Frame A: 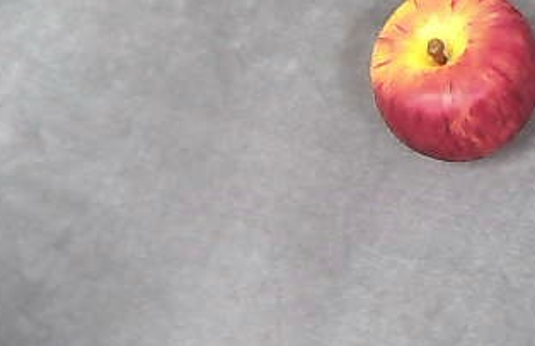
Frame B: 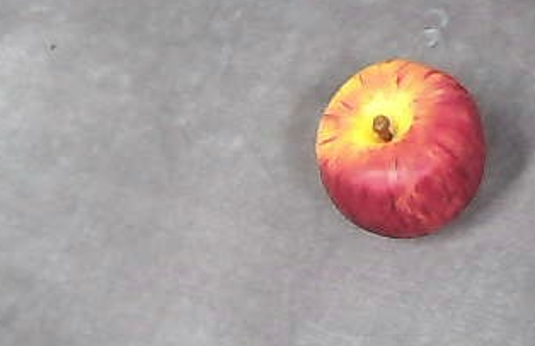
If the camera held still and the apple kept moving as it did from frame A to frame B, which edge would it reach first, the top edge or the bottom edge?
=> the bottom edge
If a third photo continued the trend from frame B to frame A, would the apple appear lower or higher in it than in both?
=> higher
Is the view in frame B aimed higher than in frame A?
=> yes
